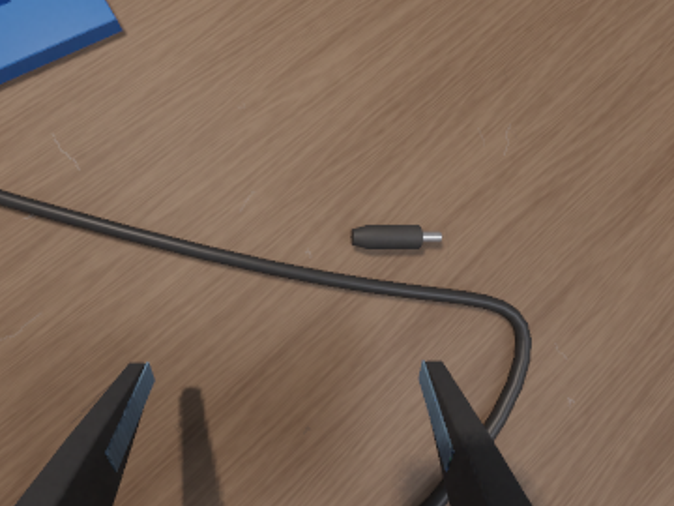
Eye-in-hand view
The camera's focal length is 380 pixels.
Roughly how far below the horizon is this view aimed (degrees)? 77°
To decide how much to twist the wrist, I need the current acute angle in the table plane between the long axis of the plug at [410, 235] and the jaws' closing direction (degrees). 1°
